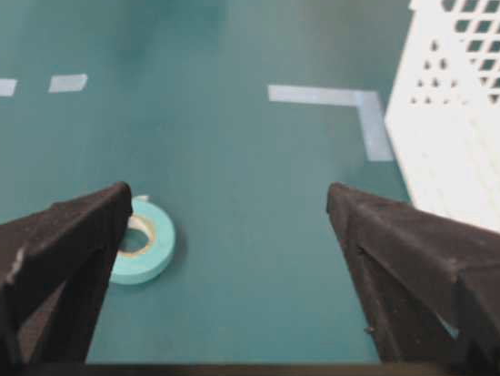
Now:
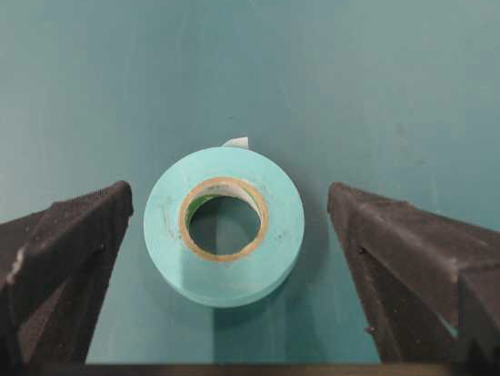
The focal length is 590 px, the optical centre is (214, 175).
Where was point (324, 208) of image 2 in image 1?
[187, 238]
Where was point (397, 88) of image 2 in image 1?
[234, 179]
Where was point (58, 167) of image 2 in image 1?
[35, 208]
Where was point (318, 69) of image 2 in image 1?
[191, 166]
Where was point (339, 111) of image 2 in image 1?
[201, 189]
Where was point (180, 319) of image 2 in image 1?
hidden
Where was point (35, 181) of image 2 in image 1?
[20, 214]
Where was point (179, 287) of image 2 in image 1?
hidden
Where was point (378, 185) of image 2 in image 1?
[218, 227]
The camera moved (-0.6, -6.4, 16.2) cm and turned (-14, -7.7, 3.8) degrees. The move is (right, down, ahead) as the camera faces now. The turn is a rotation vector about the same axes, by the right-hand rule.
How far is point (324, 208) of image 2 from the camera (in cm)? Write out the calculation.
In image 1: (187, 238)
Lens distortion: small
Corrected for the turn = (187, 238) rotated by (14, 7.7, -3.8) degrees = (266, 92)
Disparity in y = 92 − 208 = -116 px
Pixels from centre = 92 − 175 = -83 px
Depth = (focal length × move down − pixels from centre × move ahead) ÷ disparity = (590 × (-6.4) − (-83) × 16.2) ÷ (-116) = (-3776 − (-1344.6)) ÷ (-116) = -2431.4 ÷ (-116) = 21.0 cm
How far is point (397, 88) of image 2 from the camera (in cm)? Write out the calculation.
In image 1: (234, 179)
Lens distortion: small
Corrected for the turn = (234, 179) rotated by (14, 7.7, -3.8) degrees = (312, 27)
Disparity in x = 312 − 397 = -85 px
Pixels from centre = 312 − 214 = 98 px
Depth = (focal length × move right − pixels from centre × move ahead) ÷ disparity = (590 × (-0.6) − 98 × 16.2) ÷ (-85) = (-354 − 1587.6) ÷ (-85) = -1941.6 ÷ (-85) = 22.8 cm
